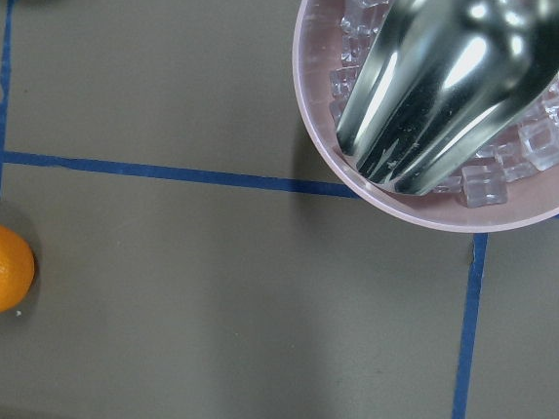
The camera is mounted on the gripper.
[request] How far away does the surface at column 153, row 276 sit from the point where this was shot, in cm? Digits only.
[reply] 38
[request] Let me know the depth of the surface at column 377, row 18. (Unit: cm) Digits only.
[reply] 31
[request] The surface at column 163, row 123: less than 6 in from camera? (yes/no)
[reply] no
